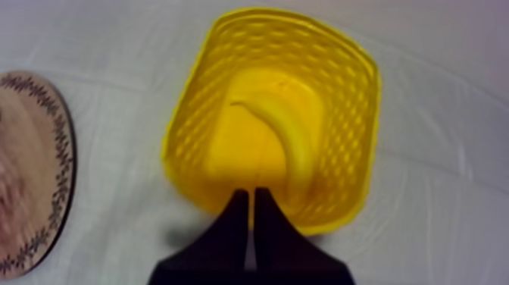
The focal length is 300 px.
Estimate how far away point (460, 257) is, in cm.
33.7
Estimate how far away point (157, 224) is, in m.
0.30
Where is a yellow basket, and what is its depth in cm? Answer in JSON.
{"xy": [357, 99], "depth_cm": 31.0}
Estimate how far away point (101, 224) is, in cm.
29.3
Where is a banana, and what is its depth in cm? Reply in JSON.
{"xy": [284, 132], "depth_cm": 35.4}
